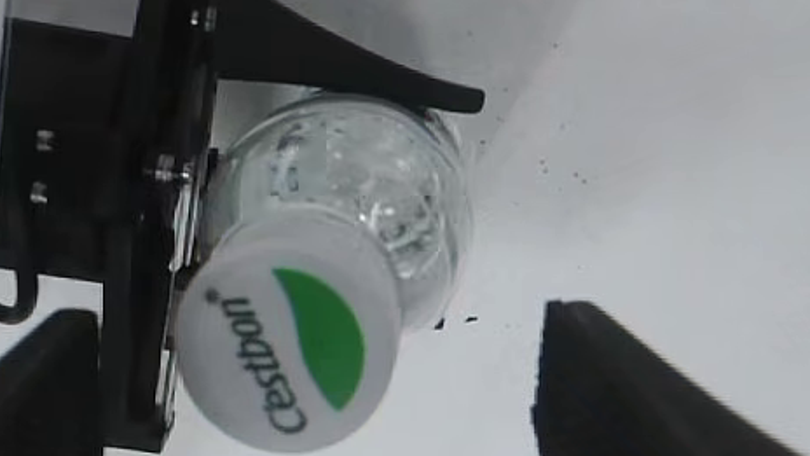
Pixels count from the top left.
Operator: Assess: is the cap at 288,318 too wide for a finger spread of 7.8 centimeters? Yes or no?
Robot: No
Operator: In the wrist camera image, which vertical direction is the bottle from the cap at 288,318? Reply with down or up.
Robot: Up
